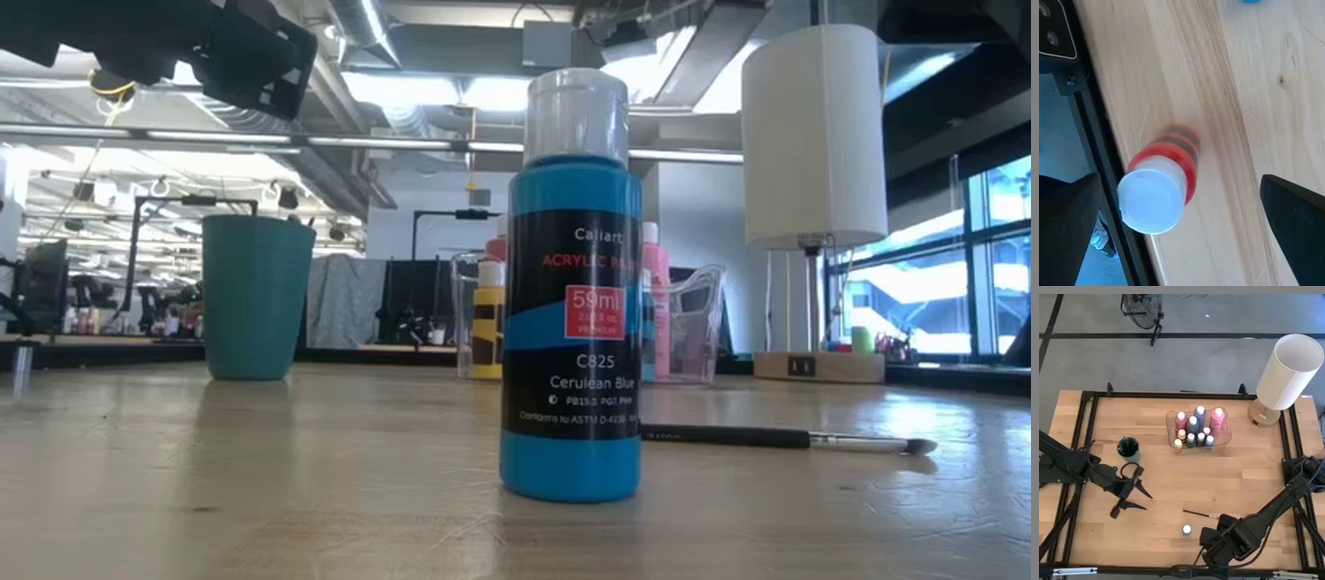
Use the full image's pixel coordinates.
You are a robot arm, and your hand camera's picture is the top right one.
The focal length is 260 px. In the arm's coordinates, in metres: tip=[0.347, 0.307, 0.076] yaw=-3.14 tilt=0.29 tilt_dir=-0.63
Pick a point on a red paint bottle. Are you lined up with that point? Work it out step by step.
Red paint bottle: pixel (1157, 187)
Spot straight below the gripper: (1184, 185)
Gap right in the image ≈ -0.008 m
Gap up in the image ≈ 0.004 m
Image right, in the arm's axes = (cos(yaw), sin(yaw)) = (cos(-3.14), sin(-3.14)) = (-1.000, -0.002)
Image up, in the arm's axes = (-sin(yaw), cos(yaw)) = (0.002, -1.000)
Move = gap right × image right + gap up × image up = -0.008 × (-1.000, -0.002) + 0.004 × (0.002, -1.000) = (0.008, -0.004) m
New position = tip + move = (0.347, 0.307) + (0.008, -0.004) = (0.355, 0.303) m
Distance to move = √(0.008² + (-0.004)²) = 0.009 m
Lined up (within 0.02 m)? 0.009 < 0.02, so yes
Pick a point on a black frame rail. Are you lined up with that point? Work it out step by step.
Black frame rail: pixel (1105, 160)
Spot straight below the gripper: (1184, 185)
Gap right in the image ≈ -0.073 m
Gap up in the image ≈ -0.015 m (measured parallel to the ground, though from here the point appears above the landing spot)
Image right, in the arm's axes = (cos(yaw), sin(yaw)) = (cos(-3.14), sin(-3.14)) = (-1.000, -0.002)
Image up, in the arm's axes = (-sin(yaw), cos(yaw)) = (0.002, -1.000)
Move = gap right × image right + gap up × image up = -0.073 × (-1.000, -0.002) + (-0.015) × (0.002, -1.000) = (0.073, 0.015) m
New position = tip + move = (0.347, 0.307) + (0.073, 0.015) = (0.420, 0.322) m
Distance to move = √(0.073² + 0.015²) = 0.075 m
Lined up (within 0.02 m)? 0.075 ≥ 0.02, so no
